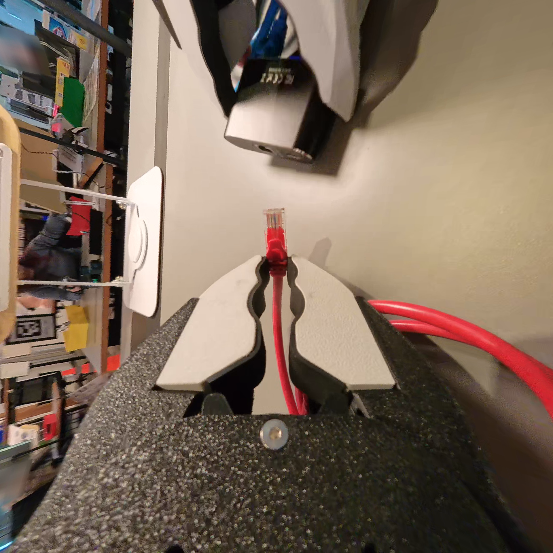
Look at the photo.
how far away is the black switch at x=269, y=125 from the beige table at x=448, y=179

108mm

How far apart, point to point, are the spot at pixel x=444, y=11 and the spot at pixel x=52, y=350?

6824mm

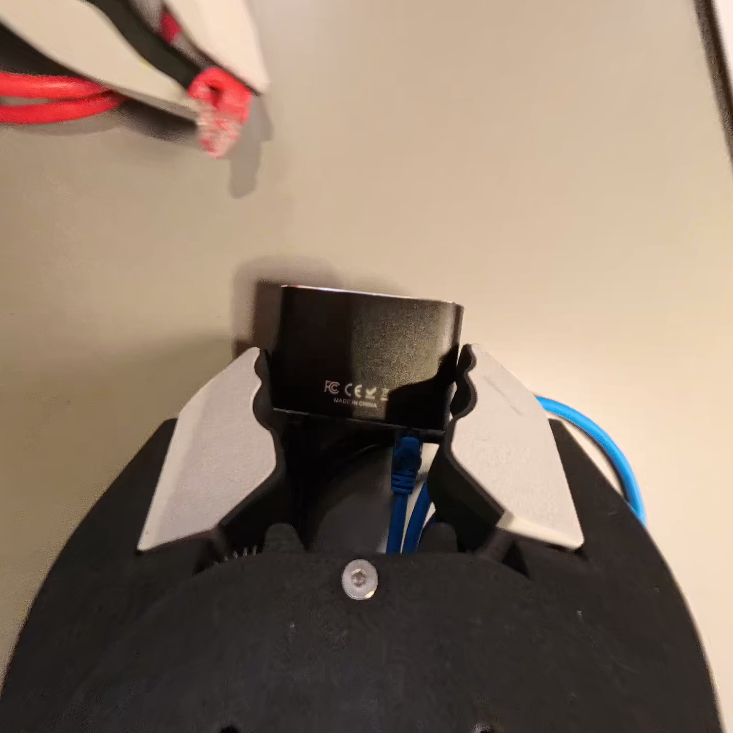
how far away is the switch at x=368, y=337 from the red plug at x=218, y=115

85mm

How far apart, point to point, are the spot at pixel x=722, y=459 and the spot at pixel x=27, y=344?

355mm

